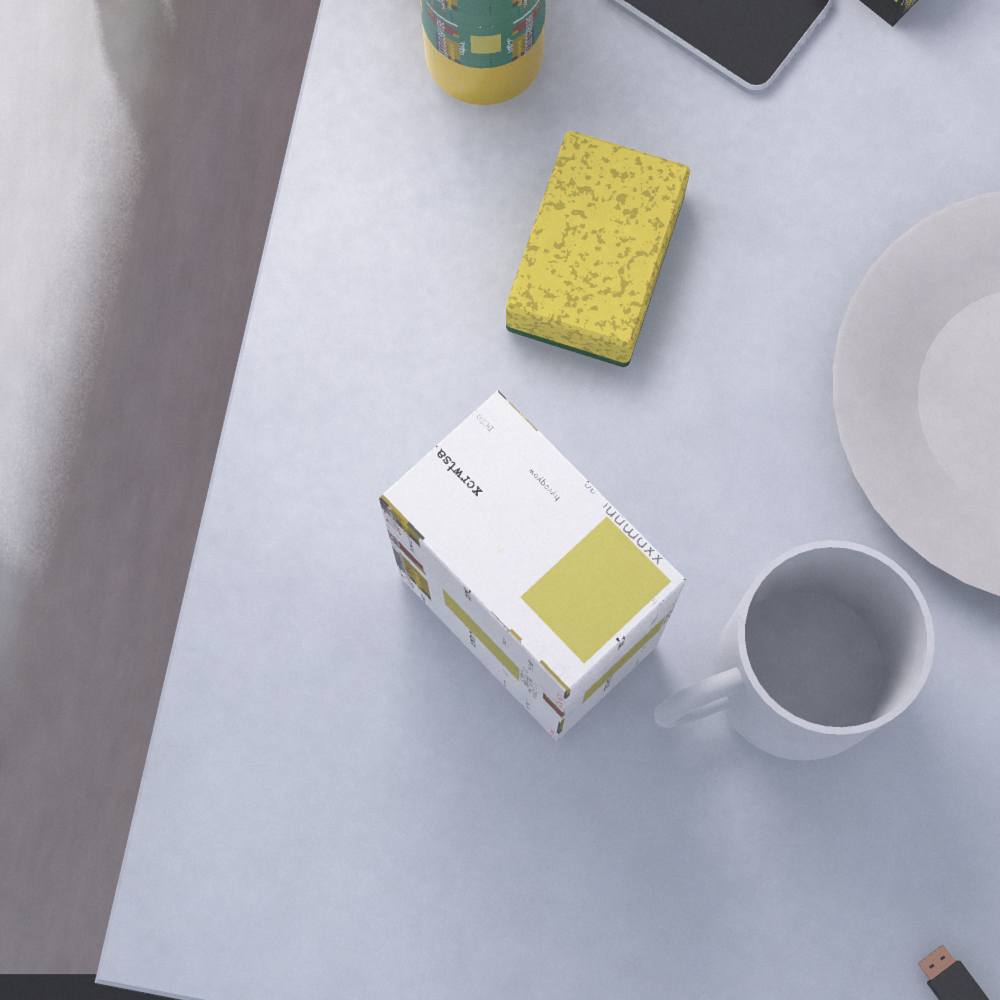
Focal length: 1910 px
Query: Tell me how far into the scene the sponge located at (x=596, y=248) sits, measured from the camera. (Unit: inches) Roughly is fine. Return JSON.
Result: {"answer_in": 35}
Query: Tell me how far into the scene the box located at (x=529, y=564) sits, measured from the camera. (Unit: inches) Roughly is fine. Return JSON.
Result: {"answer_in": 29}
Query: Tell me how far into the scene the mug located at (x=816, y=653) sits, measured from the camera. (Unit: inches) Roughly is fine. Return JSON.
Result: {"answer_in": 35}
